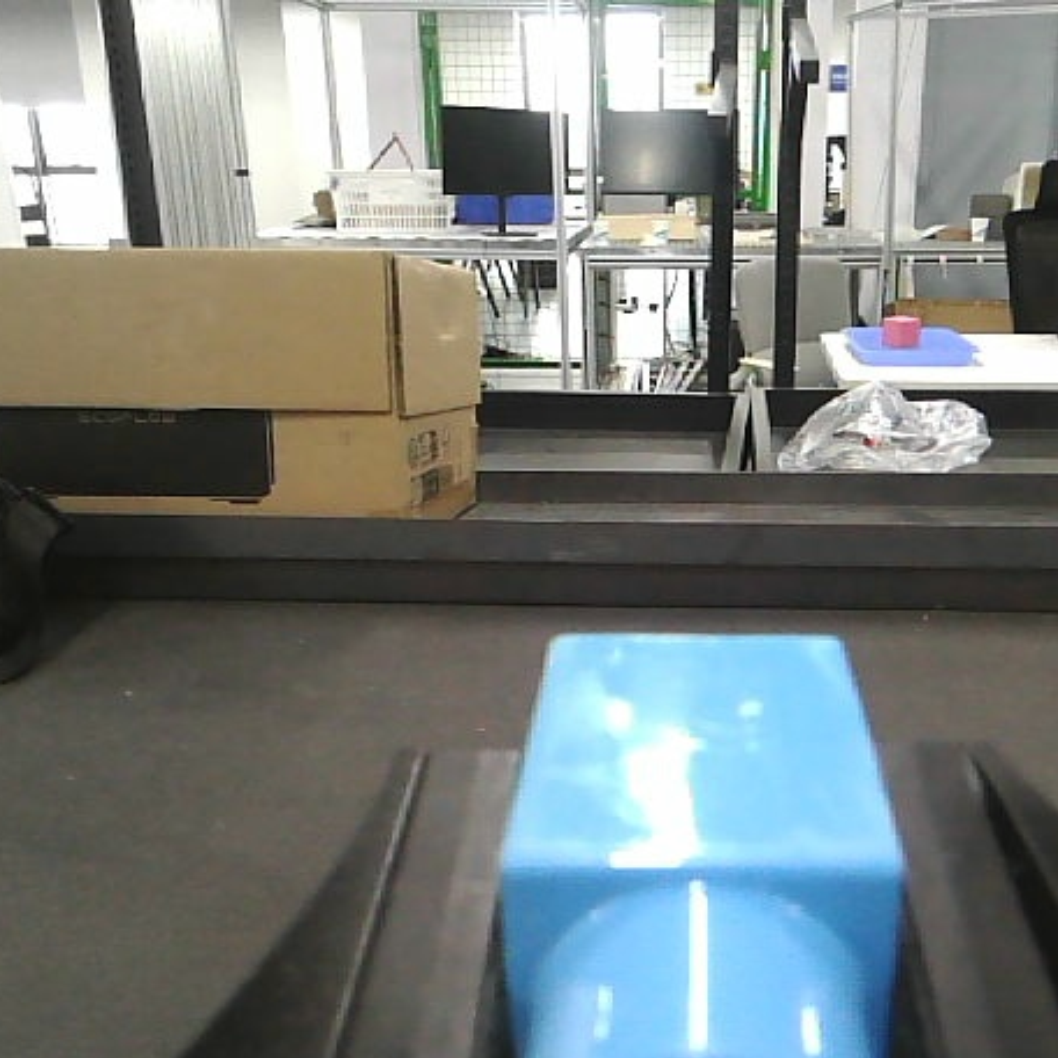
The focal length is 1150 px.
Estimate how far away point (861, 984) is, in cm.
7.9
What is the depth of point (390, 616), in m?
0.937
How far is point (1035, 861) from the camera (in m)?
0.088
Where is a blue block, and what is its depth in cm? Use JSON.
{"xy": [704, 778], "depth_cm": 8.9}
